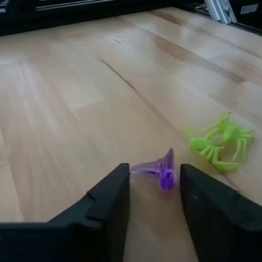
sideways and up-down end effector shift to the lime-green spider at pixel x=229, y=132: Right by 0.041 m, up by 0.012 m
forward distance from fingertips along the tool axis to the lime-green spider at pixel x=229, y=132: 0.023 m
